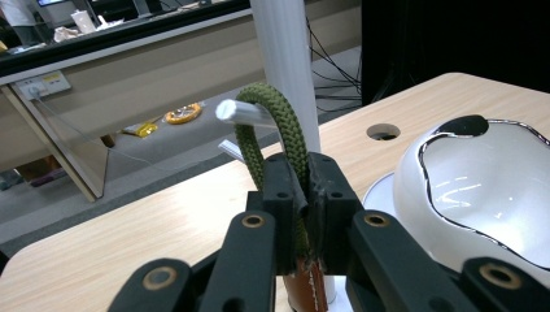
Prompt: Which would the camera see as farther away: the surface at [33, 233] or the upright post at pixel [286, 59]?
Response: That's the surface at [33, 233].

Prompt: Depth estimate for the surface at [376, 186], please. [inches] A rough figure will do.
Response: The surface at [376, 186] sits about 13 in away.

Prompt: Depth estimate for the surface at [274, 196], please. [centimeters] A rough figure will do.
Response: Looks like 8 cm.

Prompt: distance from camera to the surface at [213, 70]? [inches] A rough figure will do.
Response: Estimated at 59 in.

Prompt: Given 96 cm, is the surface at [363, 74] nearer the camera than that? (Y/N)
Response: N.

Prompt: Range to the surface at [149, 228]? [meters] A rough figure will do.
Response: Close to 0.36 m.

